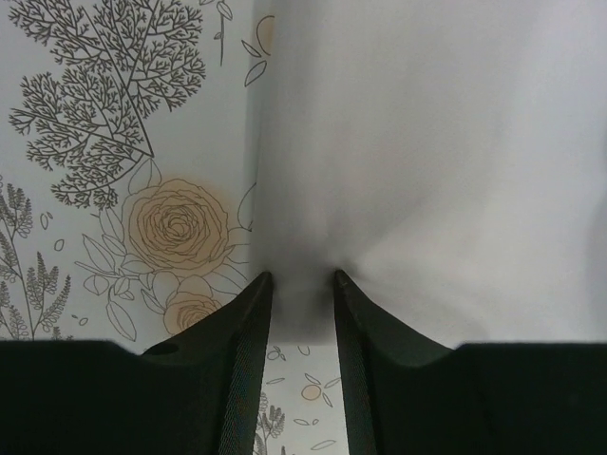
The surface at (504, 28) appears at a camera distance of 127 mm.
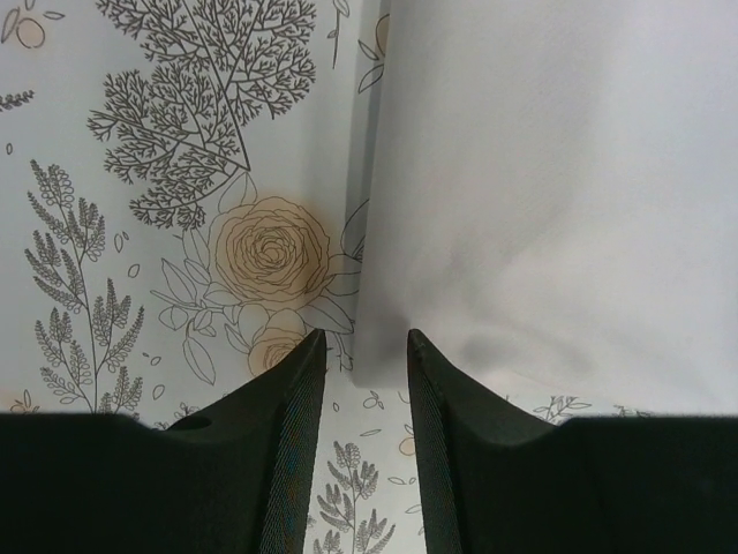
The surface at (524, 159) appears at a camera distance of 150 mm.
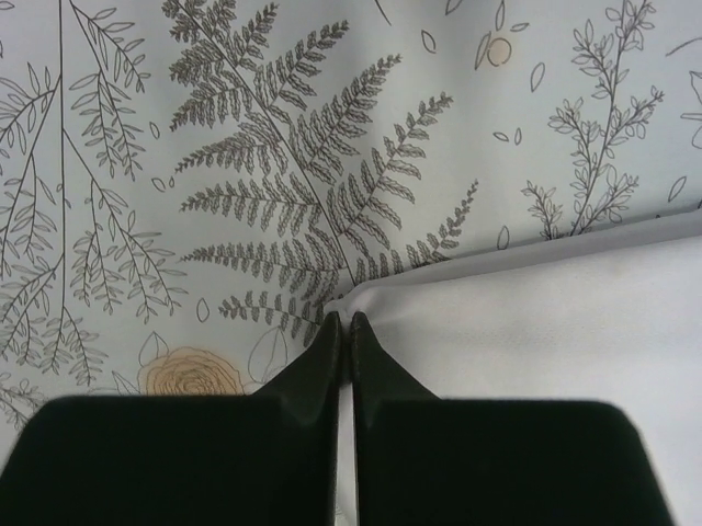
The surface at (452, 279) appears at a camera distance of 145 mm.
